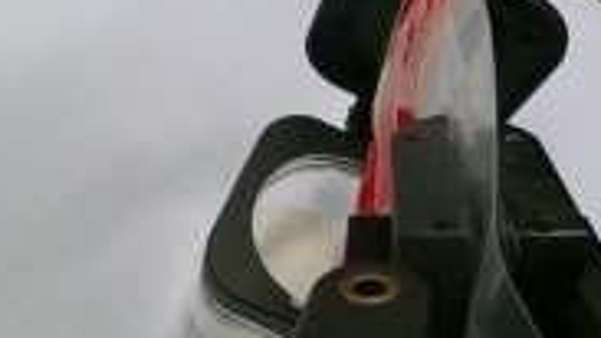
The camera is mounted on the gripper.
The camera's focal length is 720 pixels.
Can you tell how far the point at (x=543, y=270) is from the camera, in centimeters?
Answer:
That's 8.1 cm.
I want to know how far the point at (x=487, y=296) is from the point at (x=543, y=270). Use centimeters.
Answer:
I'd say 0.7 cm.
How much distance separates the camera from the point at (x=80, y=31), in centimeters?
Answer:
The point at (x=80, y=31) sits about 34.8 cm away.
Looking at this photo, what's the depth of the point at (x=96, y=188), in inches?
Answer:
That's 12.4 in.
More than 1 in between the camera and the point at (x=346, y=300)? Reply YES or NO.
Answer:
YES
